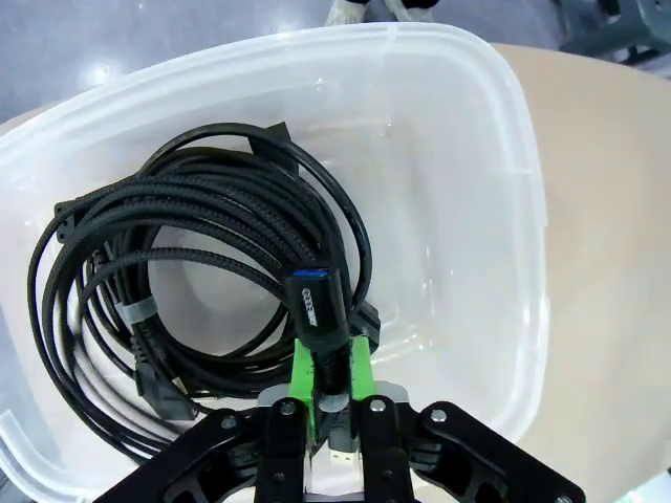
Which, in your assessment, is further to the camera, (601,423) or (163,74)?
(601,423)

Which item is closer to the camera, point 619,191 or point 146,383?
point 146,383

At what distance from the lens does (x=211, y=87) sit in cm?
14.1

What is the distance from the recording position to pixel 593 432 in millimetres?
331

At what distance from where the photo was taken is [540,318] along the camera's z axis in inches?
6.02

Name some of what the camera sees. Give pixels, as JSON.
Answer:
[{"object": "coiled black cables", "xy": [198, 261]}, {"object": "clear plastic tub", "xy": [503, 135]}]

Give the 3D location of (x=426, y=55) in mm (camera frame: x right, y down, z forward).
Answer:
(37, -83, 136)

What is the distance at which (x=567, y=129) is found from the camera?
251 millimetres

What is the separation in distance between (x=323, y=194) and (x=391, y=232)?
0.054 meters

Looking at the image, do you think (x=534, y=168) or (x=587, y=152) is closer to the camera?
(x=534, y=168)

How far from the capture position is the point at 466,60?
0.435ft

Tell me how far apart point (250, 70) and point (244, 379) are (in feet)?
0.531

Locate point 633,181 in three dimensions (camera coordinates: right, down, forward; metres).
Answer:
(0.274, -0.070, 0.266)

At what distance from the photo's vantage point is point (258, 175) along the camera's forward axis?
0.171 meters

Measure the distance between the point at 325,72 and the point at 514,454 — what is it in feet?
0.517

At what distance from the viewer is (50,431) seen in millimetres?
200

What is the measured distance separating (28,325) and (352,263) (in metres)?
0.243

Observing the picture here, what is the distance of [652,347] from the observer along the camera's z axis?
314mm
